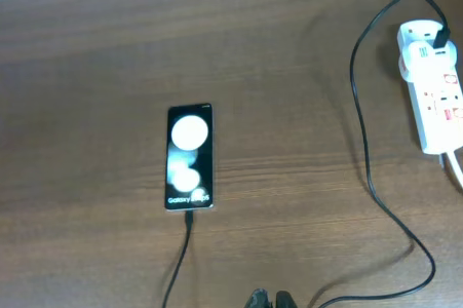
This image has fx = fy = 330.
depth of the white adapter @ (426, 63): 447 millimetres
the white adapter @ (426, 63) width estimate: 71 millimetres
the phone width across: 70 millimetres
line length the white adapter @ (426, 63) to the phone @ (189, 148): 354 millimetres
